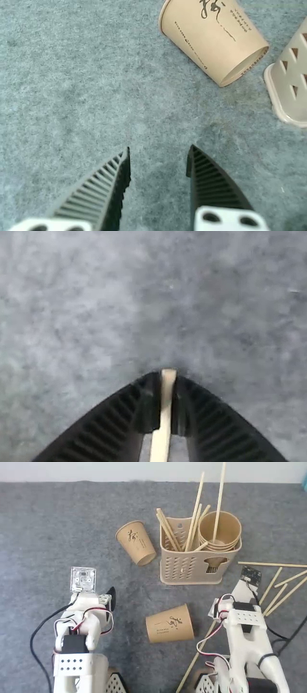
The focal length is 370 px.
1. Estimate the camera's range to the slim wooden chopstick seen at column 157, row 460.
~13.2 cm
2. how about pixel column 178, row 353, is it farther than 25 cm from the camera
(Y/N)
N
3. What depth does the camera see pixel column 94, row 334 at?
~12.6 cm
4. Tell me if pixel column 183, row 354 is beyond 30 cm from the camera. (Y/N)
N
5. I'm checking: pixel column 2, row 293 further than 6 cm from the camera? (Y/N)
Y
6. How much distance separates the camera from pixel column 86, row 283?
~12.2 cm
